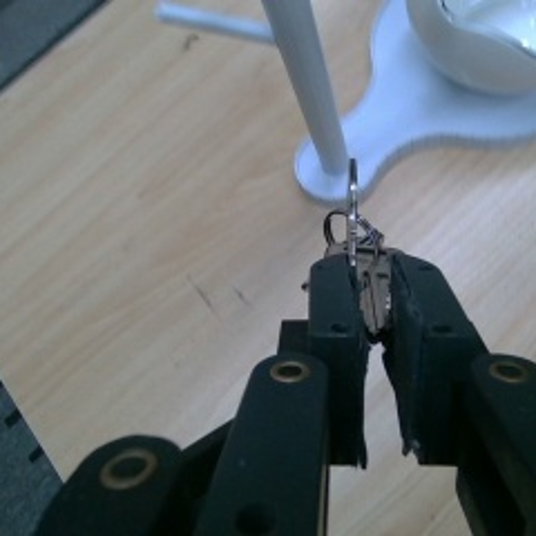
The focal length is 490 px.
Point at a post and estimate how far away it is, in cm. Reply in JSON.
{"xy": [307, 77], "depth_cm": 24.2}
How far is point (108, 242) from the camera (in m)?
0.364
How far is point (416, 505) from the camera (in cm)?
28.0
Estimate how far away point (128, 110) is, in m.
0.396
